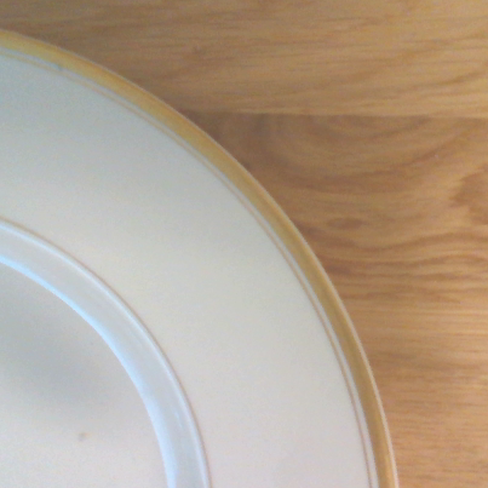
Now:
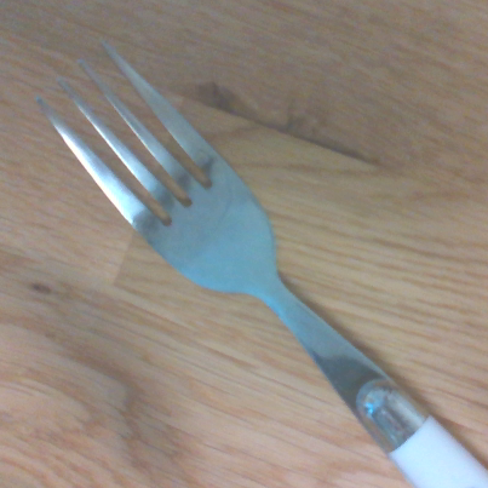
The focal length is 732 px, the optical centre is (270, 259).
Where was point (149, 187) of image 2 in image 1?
out of view
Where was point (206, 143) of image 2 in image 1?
out of view
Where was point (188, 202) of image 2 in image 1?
out of view
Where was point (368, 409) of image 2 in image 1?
out of view
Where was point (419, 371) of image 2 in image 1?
out of view
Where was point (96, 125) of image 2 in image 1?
out of view
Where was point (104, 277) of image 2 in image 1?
out of view
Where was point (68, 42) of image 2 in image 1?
out of view
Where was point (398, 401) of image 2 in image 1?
out of view
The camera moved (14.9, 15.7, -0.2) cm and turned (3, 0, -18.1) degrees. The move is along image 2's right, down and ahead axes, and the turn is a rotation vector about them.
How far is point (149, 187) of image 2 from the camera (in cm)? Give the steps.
Same point in image 1: out of view, so can't triangulate
Depth ≈ 17.6 cm
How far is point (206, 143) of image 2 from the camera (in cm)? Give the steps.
Same point in image 1: out of view, so can't triangulate
Depth ≈ 17.8 cm
